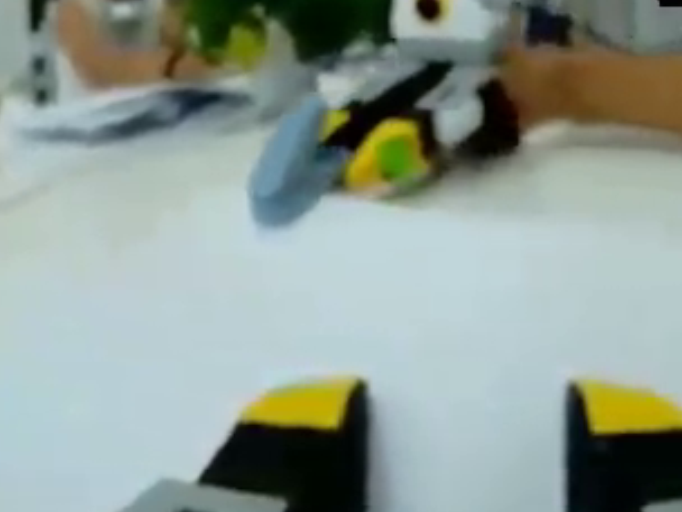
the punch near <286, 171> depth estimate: 0.252 meters
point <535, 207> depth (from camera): 0.244 meters
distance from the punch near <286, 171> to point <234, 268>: 0.067 meters
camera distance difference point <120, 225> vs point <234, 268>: 0.053 meters
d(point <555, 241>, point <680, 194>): 0.115 meters
